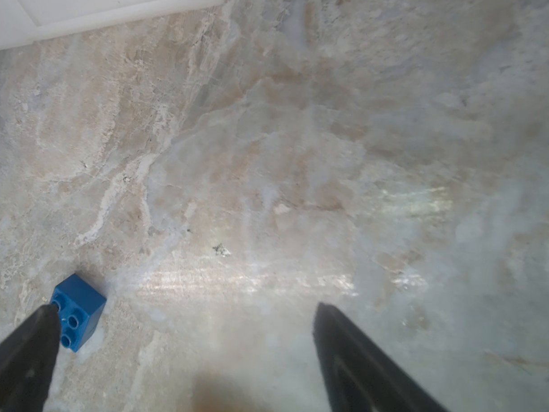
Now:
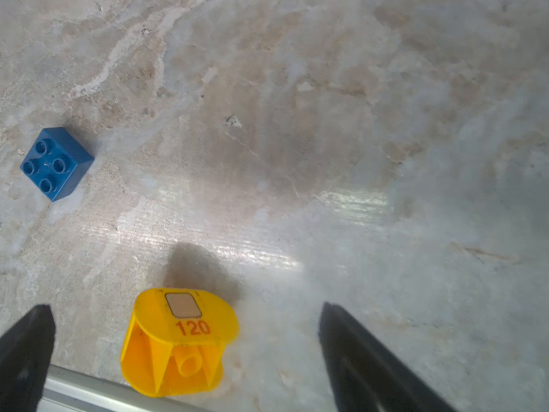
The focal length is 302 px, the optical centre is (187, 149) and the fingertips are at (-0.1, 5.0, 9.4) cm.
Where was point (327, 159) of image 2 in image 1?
[322, 277]
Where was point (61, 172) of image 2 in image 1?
[75, 327]
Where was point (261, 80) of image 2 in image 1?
[239, 208]
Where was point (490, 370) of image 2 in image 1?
out of view
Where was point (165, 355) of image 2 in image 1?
out of view
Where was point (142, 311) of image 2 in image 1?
out of view
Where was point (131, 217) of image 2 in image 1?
[149, 351]
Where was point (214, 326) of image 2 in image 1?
out of view
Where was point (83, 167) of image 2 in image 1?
[97, 311]
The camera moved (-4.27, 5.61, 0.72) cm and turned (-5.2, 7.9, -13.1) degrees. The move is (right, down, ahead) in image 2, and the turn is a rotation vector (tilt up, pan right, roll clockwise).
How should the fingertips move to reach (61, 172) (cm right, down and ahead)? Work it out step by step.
Match in image 1: (75, 327)
Lens distortion: small, but non-square pixels can throw off triangulation
Depth by eye ≈ 18.4 cm
Right of the camera = (x - centre x) · depth / focal length = (61 - 187) · 18.4 / 302 = -7.7 cm
Down from the camera = (y - centre y) · depth / focal length = (172 - 149) · 18.4 / 302 = 1.4 cm
Offset = (right, down, depth) - fingertips = (-7.7, 1.4, 18.4) - (-0.1, 5.0, 9.4) = (-7.6, -3.6, 9.0) cm
Would the fingertips close on that exact spot? no
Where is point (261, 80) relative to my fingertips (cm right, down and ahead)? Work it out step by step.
Match in image 1: (239, 208)
Lens distortion: small, but non-square pixels can throw off triangulation
Depth by eye ≈ 17.2 cm
Right of the camera ≈ 4.2 cm
Down from the camera ≈ -3.7 cm
Offset = (right, down, depth) - fingertips = (4.2, -3.7, 17.2) - (-0.1, 5.0, 9.4) = (4.3, -8.7, 7.8) cm
Would the fingertips close on that exact spot? no
